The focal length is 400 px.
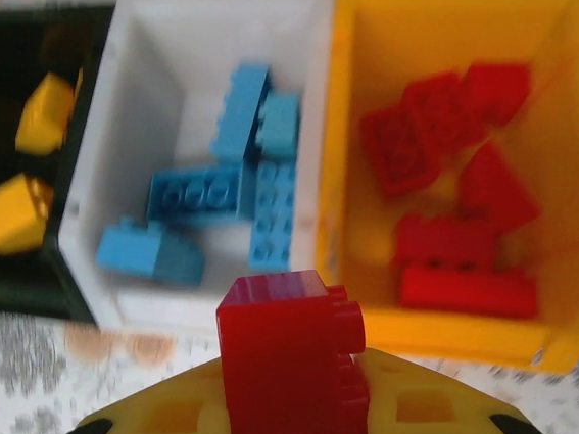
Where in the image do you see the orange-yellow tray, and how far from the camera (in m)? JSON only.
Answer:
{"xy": [566, 179], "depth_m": 0.178}

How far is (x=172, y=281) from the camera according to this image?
0.217m

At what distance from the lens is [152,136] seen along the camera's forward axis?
24.6 cm

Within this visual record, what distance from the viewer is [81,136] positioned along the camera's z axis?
201mm

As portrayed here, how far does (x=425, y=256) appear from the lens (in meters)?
0.203

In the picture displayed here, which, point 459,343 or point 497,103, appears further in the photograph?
point 497,103

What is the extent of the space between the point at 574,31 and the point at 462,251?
113mm

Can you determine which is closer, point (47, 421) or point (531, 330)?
point (531, 330)

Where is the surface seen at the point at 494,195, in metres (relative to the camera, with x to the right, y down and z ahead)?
(0.105, -0.011, 0.203)

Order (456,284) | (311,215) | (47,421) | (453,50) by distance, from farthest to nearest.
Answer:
(47,421), (453,50), (456,284), (311,215)

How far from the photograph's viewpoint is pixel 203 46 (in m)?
0.239

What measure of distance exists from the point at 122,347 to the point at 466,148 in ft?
0.811

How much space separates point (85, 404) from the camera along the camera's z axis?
9.63 inches

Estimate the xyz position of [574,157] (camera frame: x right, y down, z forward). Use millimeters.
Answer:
(126, -26, 173)

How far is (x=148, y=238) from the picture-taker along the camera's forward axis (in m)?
0.193

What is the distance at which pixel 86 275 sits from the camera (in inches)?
7.74

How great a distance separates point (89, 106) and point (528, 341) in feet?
0.798

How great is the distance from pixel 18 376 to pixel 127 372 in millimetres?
75
